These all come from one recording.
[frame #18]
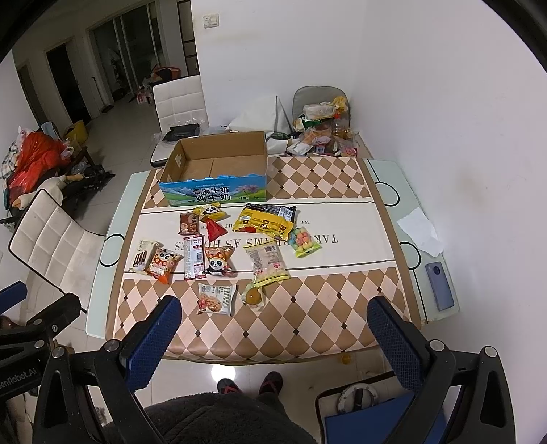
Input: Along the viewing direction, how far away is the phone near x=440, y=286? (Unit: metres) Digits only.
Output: 0.521
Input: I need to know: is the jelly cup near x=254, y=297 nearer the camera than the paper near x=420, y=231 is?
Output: yes
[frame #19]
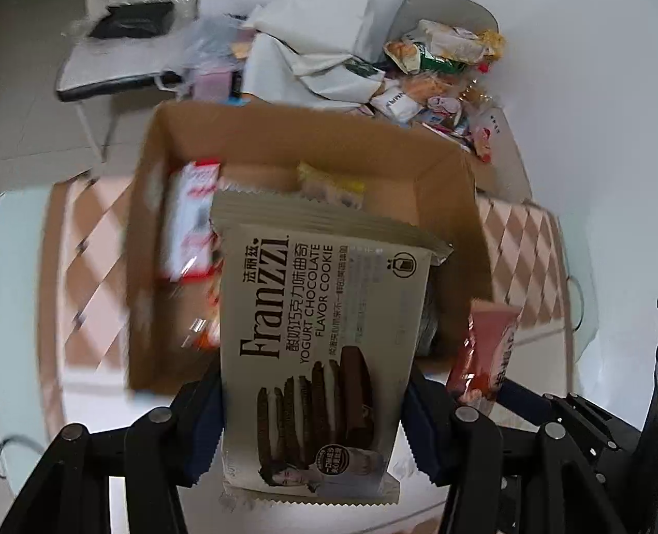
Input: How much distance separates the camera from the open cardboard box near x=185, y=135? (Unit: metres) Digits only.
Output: 0.278
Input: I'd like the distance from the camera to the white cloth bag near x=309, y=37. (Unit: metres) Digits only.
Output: 0.682
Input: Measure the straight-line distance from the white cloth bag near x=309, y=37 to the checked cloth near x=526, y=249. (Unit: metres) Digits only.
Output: 0.726
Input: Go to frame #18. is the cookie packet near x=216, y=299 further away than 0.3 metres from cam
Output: yes
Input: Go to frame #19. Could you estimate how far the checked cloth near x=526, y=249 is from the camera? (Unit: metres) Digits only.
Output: 0.497
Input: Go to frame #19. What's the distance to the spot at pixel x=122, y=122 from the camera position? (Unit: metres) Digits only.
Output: 0.977
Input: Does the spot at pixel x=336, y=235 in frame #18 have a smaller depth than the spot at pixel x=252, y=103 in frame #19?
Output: no
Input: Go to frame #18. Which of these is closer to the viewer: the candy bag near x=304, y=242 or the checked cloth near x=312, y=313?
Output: checked cloth
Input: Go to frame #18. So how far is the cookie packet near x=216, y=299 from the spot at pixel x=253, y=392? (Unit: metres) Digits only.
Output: 0.811
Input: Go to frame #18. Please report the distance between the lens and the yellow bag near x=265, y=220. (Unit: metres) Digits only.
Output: 0.620
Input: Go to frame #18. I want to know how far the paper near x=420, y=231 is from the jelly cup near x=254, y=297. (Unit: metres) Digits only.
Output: 0.578
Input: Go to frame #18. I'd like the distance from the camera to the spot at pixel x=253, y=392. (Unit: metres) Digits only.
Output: 0.913
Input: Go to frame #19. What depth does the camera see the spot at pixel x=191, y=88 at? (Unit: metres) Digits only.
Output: 0.678
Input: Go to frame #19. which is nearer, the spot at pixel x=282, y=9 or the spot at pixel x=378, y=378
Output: spot at pixel x=378, y=378
